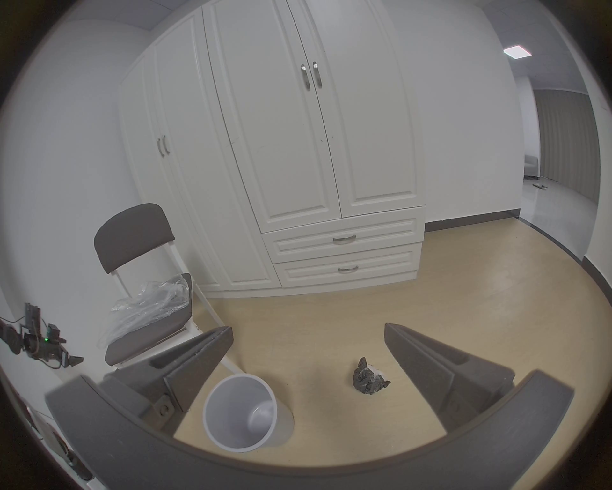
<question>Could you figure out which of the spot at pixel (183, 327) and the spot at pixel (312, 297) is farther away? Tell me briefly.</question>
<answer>The spot at pixel (312, 297) lies farther out.</answer>
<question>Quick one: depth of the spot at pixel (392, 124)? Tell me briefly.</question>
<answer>It's 51.4 centimetres away.</answer>
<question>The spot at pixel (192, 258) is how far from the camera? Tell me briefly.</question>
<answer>About 96.1 centimetres from the camera.</answer>
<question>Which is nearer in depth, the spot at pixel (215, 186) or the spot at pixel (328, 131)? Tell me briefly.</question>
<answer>The spot at pixel (328, 131) is in front.</answer>
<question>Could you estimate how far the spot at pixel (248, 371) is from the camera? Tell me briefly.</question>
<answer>61.5 centimetres from the camera.</answer>
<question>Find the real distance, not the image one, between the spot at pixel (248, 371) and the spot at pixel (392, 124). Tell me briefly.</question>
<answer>That's roughly 120.7 centimetres.</answer>
